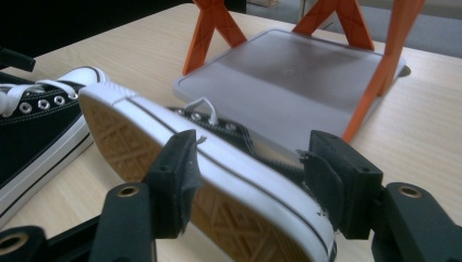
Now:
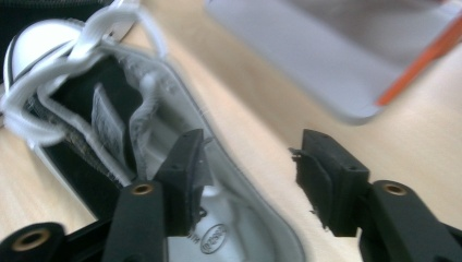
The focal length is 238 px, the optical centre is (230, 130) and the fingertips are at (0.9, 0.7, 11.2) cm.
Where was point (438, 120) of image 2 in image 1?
[400, 148]
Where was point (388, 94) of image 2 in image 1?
[350, 132]
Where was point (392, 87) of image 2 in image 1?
[350, 128]
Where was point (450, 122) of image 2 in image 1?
[410, 148]
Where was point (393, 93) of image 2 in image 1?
[354, 130]
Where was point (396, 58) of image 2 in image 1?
[346, 102]
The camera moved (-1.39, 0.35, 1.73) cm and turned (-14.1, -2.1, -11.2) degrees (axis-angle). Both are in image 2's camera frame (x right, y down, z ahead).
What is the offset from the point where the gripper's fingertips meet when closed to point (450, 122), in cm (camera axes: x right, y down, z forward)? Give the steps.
Match in image 1: (410, 148)
Lens distortion: small
Corrected for the turn = (410, 148) rotated by (14.1, 2.1, 11.2) degrees = (421, 126)
Disparity in x = 421 - 450 = -29 px
Pixels from centre = 421 - 230 = 191 px
Depth = (focal length * move right - pixels from centre * move ahead) / disparity = (238 * (-1.39) - 191 * 1.73) / (-29) = (-330.82 - 330.43) / (-29) = -661.25 / (-29) = 22.8 cm
Right of the camera: about 21.3 cm
Down from the camera: about -0.8 cm
Offset = (right, down, depth) - fingertips = (21.3, -0.8, 22.8) - (0.9, 0.7, 11.2) = (20.4, -1.5, 11.6) cm
Between the fingers? no
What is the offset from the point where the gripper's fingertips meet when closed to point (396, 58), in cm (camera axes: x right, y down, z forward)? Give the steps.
Match in image 1: (346, 102)
Lens distortion: small
Corrected for the turn = (346, 102) rotated by (14.1, 2.1, 11.2) degrees = (373, 65)
Disparity in x = 373 - 396 = -23 px
Pixels from centre = 373 - 230 = 143 px
Depth = (focal length * move right - pixels from centre * move ahead) / disparity = (238 * (-1.39) - 143 * 1.73) / (-23) = (-330.82 - 247.39) / (-23) = -578.21 / (-23) = 25.1 cm
Right of the camera: about 17.7 cm
Down from the camera: about -7.7 cm
Offset = (right, down, depth) - fingertips = (17.7, -7.7, 25.1) - (0.9, 0.7, 11.2) = (16.8, -8.4, 13.9) cm
Between the fingers? no
